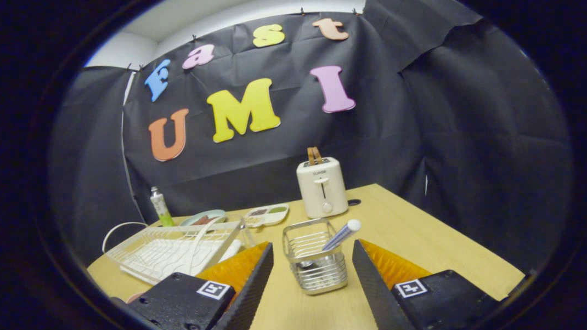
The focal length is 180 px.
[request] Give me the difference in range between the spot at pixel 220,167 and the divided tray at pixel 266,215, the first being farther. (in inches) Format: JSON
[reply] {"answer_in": 10}
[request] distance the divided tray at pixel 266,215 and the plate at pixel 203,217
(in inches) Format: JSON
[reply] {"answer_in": 12}
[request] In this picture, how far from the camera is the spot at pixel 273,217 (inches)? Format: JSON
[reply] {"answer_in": 20}
